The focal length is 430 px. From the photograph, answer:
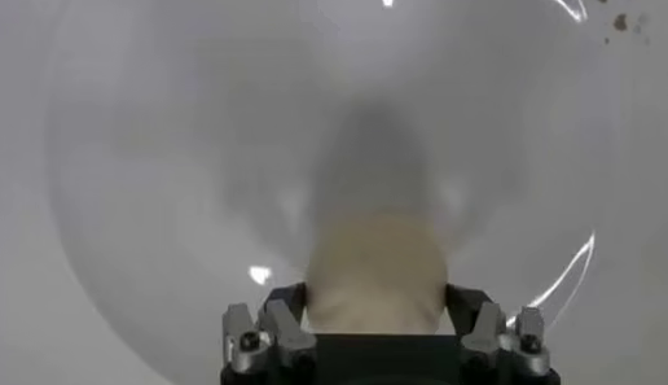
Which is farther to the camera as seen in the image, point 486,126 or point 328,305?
point 486,126

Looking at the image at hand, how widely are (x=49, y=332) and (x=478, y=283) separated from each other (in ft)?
0.84

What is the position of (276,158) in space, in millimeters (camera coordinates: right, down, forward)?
(-34, -20, 253)

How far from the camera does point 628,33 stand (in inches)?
10.14

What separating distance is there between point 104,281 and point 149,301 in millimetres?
28

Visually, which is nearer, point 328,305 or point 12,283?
point 328,305

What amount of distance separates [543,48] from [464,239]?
0.12 meters

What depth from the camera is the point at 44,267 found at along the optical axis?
0.829 ft

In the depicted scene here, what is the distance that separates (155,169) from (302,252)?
9.8 cm

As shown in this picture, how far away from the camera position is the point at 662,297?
0.26 meters

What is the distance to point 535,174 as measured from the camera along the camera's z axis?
257 mm

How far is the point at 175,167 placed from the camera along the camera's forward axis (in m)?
0.25

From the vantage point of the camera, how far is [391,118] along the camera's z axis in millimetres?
254

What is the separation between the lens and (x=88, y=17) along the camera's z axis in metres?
0.24

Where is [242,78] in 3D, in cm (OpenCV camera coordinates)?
(-5.3, -6.6, 25.0)

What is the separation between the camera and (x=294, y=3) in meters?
0.25

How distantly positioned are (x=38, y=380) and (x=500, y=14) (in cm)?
34.8

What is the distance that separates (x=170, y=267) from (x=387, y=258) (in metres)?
0.13

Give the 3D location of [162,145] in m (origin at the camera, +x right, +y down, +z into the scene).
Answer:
(-0.099, -0.027, 0.251)

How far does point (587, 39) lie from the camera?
251mm
